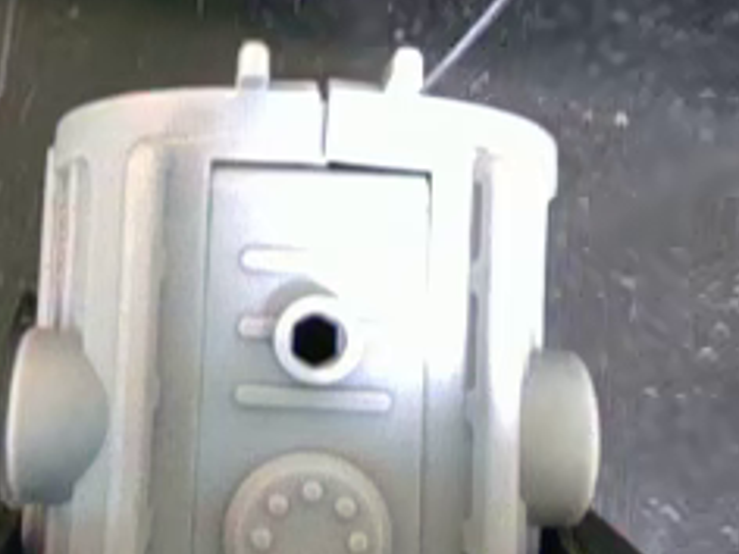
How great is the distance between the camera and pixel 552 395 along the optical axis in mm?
83

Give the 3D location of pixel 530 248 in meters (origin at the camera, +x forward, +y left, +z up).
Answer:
(0.085, -0.013, 0.002)

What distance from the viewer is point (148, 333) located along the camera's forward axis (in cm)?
7.7

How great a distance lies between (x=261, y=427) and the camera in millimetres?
78

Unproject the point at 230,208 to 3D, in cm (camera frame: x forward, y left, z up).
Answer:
(7.9, 1.1, 0.5)

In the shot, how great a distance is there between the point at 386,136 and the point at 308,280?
1.3 cm

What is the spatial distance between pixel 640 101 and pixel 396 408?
0.341 ft

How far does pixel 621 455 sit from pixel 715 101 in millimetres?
58

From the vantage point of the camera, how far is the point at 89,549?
0.251ft

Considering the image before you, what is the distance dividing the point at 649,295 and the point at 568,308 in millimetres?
13

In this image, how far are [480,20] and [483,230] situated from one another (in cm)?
9.1

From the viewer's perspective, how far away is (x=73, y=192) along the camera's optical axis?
0.08 metres

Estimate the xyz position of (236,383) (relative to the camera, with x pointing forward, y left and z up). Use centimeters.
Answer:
(7.8, 1.0, -0.8)

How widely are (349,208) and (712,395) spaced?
101 mm

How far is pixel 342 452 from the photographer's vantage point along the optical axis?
0.08 meters

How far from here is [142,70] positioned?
0.505ft

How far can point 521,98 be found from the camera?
6.46 inches

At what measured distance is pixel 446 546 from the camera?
0.08 metres

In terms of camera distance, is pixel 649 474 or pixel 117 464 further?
pixel 649 474
